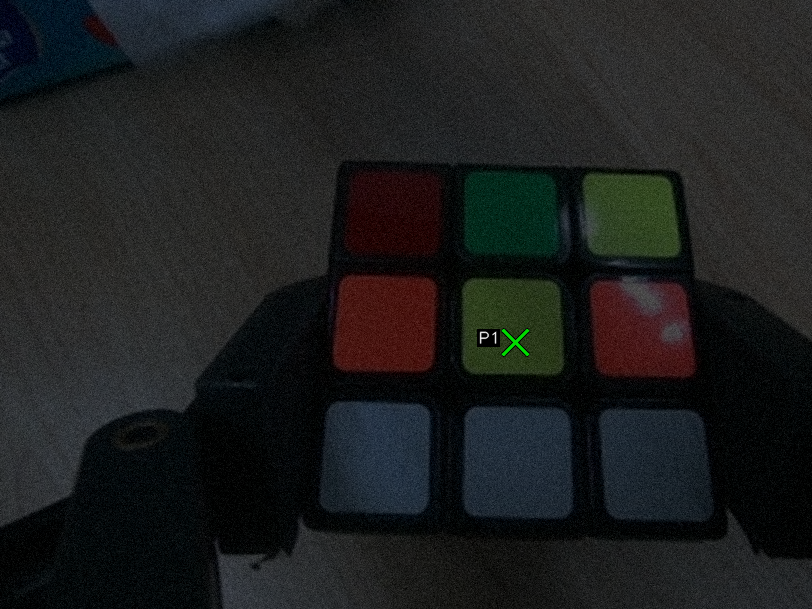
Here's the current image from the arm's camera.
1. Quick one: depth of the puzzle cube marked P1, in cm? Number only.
7.6
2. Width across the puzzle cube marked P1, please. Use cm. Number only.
4.8
